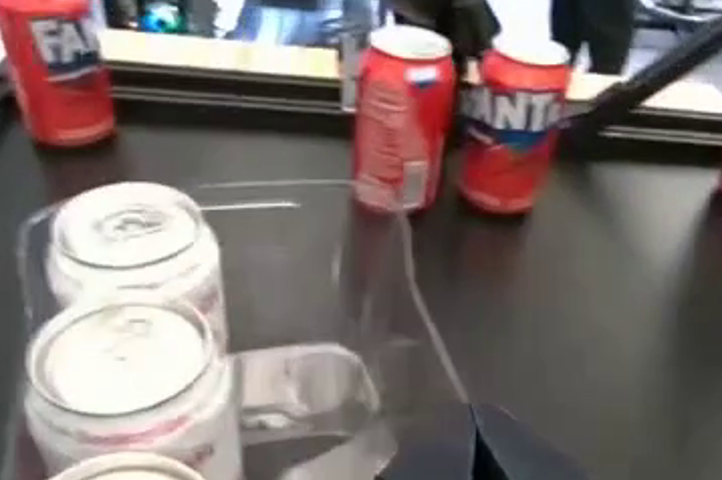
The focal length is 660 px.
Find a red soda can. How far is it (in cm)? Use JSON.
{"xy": [43, 5], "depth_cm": 44.2}
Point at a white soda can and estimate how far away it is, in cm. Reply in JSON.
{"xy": [132, 236], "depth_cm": 25.0}
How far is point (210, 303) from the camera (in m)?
0.26
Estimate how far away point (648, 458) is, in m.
0.37
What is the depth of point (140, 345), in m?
0.21
